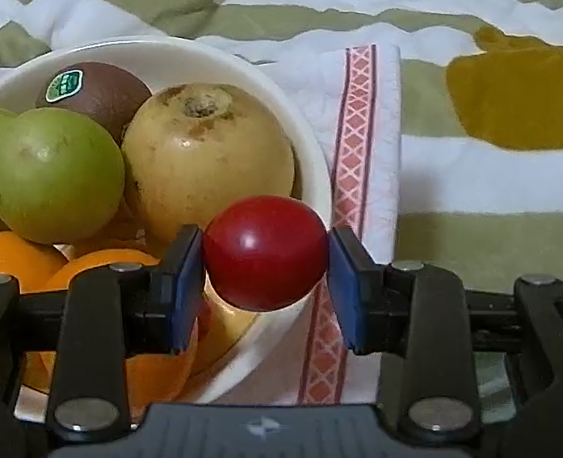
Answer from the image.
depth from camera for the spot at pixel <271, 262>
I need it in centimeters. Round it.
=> 14
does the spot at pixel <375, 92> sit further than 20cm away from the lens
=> yes
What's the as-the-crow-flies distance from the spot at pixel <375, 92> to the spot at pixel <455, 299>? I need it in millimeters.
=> 239
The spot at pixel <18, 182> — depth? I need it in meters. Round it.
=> 0.20
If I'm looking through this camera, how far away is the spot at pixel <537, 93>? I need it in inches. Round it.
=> 17
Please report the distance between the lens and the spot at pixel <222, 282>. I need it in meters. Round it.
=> 0.14
